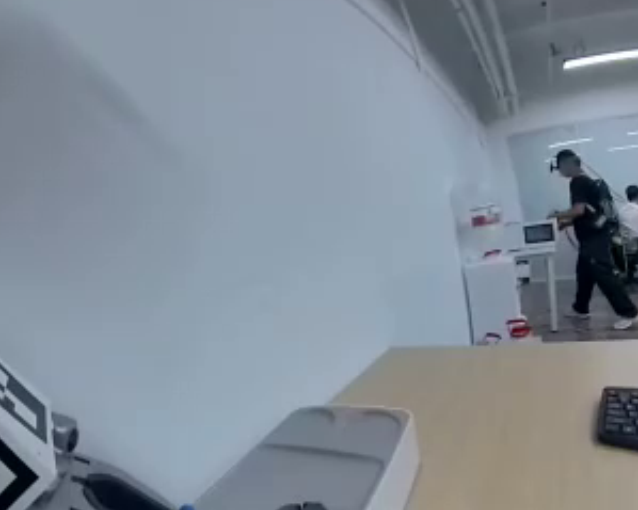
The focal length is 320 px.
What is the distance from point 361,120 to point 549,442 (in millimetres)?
1042

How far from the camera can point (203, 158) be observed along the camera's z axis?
549mm

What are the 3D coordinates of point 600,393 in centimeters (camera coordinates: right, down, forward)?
(48.9, 20.3, 41.6)

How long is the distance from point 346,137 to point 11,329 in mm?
928

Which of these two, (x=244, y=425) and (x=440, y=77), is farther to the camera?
(x=440, y=77)

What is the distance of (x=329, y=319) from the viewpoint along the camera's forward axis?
735mm

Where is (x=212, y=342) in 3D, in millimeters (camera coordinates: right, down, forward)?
(-169, 133, 479)

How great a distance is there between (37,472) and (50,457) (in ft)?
0.040

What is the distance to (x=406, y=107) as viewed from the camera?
1549 mm

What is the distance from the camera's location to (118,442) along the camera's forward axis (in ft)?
1.055

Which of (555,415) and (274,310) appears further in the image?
(274,310)

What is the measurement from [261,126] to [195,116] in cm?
16.5

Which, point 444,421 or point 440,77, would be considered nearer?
point 444,421

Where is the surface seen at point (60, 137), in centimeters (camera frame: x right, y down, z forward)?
(-33.1, -17.4, 36.5)

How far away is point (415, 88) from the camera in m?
1.764

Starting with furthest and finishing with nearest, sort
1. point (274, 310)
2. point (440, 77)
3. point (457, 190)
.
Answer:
1. point (440, 77)
2. point (457, 190)
3. point (274, 310)

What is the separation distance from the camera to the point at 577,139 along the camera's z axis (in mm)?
3961

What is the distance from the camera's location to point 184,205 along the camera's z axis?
0.498 m

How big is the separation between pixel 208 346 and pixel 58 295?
227 mm

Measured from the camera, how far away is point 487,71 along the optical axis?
3199mm

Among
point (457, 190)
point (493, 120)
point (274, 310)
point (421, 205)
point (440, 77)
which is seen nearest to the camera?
point (274, 310)

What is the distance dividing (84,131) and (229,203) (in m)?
0.257

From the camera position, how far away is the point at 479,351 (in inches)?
29.59
